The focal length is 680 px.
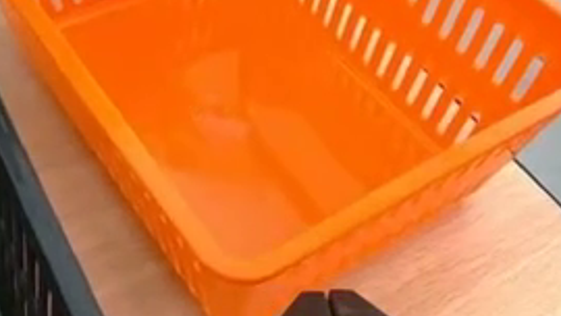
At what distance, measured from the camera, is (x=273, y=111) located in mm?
216

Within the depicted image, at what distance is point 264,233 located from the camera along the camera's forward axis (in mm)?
187

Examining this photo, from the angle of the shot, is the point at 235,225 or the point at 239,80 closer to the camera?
the point at 235,225

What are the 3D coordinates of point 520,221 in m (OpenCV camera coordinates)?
(0.069, 0.018, 0.194)

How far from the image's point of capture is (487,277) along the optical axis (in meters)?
0.182

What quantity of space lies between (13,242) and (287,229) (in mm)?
79

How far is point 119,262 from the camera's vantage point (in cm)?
17.7

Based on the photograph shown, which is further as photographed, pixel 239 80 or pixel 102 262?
pixel 239 80

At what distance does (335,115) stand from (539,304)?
3.22 inches

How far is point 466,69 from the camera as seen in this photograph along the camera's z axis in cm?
18.9

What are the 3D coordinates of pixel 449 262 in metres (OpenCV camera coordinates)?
(0.046, 0.029, 0.184)

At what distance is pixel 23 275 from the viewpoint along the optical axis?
130mm

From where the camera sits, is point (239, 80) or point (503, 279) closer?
point (503, 279)

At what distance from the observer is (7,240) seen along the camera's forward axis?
13.6 centimetres

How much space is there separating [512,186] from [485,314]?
4.5 cm

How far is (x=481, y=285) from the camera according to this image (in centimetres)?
18.0

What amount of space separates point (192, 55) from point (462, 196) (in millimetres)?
99

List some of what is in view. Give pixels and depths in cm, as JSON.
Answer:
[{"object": "orange-red basket", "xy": [256, 53], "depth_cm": 23.0}]
